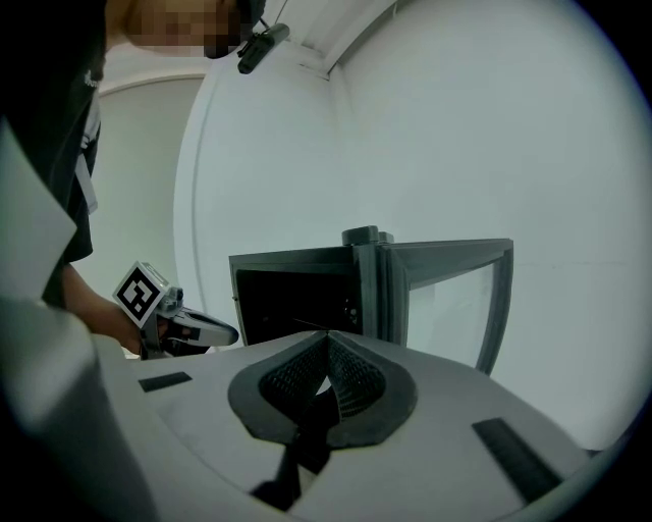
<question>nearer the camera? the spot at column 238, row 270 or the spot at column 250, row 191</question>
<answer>spot at column 238, row 270</answer>
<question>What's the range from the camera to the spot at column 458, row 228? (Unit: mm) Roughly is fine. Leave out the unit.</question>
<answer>516</answer>
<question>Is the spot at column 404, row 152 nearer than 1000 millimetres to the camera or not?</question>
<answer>yes</answer>
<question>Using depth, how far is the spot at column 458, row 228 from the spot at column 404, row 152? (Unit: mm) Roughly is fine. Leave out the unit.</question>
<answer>462</answer>
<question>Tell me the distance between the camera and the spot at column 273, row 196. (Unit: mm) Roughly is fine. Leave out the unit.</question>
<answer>778</answer>
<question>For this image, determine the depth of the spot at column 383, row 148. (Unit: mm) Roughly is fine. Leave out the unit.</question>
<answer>739</answer>
